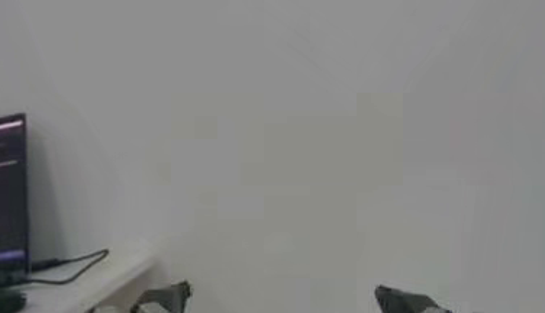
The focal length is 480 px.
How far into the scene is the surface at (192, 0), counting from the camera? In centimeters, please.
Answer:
I'd say 74.2 centimeters.
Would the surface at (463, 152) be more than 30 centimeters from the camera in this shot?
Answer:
yes
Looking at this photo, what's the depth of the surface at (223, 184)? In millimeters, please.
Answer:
About 742 millimeters.
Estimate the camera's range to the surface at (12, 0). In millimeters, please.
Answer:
It's 809 millimeters away.
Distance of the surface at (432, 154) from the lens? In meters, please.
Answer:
0.674 meters or so.
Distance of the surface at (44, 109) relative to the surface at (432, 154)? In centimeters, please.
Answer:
approx 63.1 centimeters
